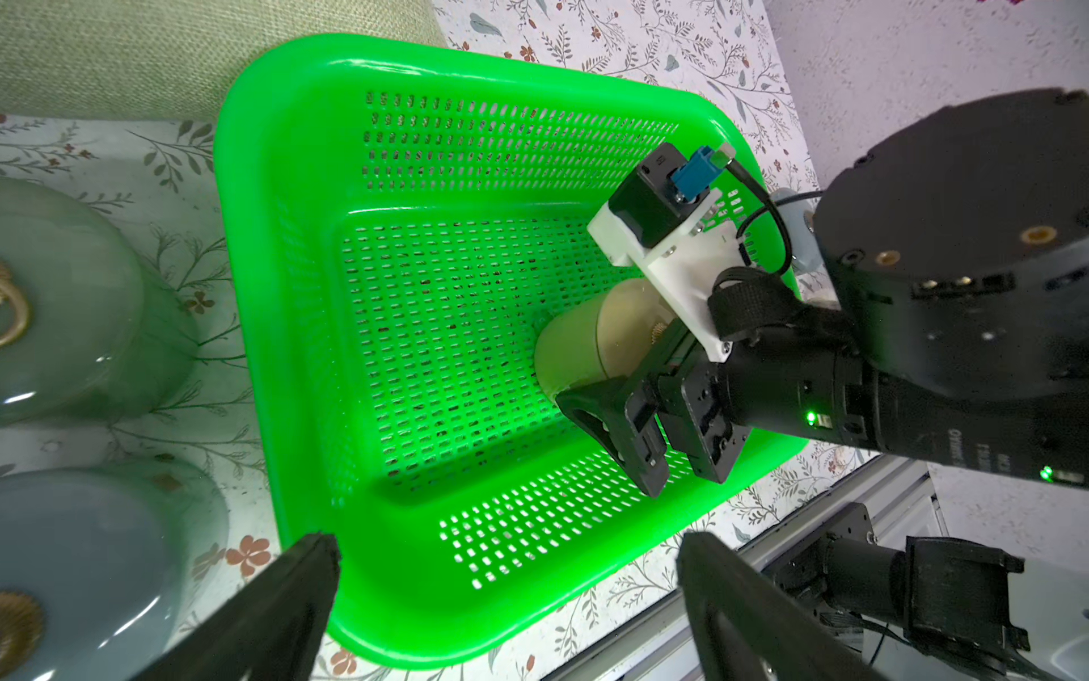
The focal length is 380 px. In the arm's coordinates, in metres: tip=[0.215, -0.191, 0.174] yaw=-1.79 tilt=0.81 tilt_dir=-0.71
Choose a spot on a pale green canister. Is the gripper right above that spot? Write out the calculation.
Pale green canister: at (72, 306)
Where the gripper would land: (407, 481)
Gap right in the image ≈ -0.128 m
Gap up in the image ≈ 0.067 m
Image right, in the arm's axes = (cos(yaw), sin(yaw)) = (cos(-1.79), sin(-1.79)) = (-0.217, -0.976)
Image up, in the arm's axes = (-sin(yaw), cos(yaw)) = (0.976, -0.217)
Move = gap right × image right + gap up × image up = -0.128 × (-0.217, -0.976) + 0.067 × (0.976, -0.217) = (0.093, 0.110) m
Target = tip + move = (0.215, -0.191) + (0.093, 0.110) = (0.308, -0.081) m
Length of the move = √(0.093² + 0.110²) = 0.144 m
Lined up (within 0.02 m)? 0.144 ≥ 0.02, so no
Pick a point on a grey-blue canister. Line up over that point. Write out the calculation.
Grey-blue canister: at (89, 567)
Where the gripper would land: (407, 481)
Gap right in the image ≈ -0.111 m
Gap up in the image ≈ -0.011 m
Image right, in the arm's axes = (cos(yaw), sin(yaw)) = (cos(-1.79), sin(-1.79)) = (-0.217, -0.976)
Image up, in the arm's axes = (-sin(yaw), cos(yaw)) = (0.976, -0.217)
Move = gap right × image right + gap up × image up = -0.111 × (-0.217, -0.976) + (-0.011) × (0.976, -0.217) = (0.013, 0.111) m
Target = tip + move = (0.215, -0.191) + (0.013, 0.111) = (0.228, -0.080) m
Length of the move = √(0.013² + 0.111²) = 0.112 m
Already lined up (within 0.02 m)? 0.112 ≥ 0.02, so no
